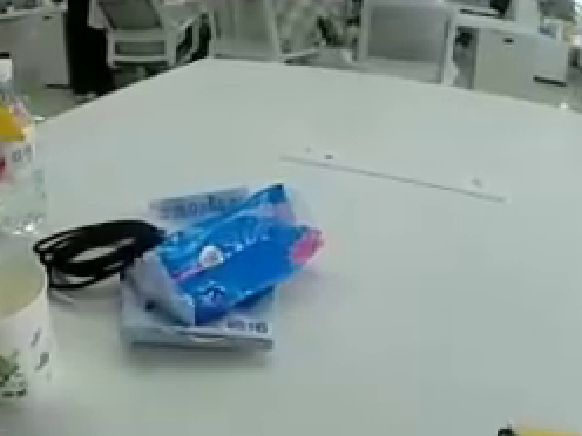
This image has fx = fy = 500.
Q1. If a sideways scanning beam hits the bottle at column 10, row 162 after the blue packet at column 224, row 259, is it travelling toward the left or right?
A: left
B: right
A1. A

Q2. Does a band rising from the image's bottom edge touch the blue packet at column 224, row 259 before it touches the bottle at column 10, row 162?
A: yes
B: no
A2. A

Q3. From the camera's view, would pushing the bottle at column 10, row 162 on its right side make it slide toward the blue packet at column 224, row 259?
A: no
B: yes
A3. A

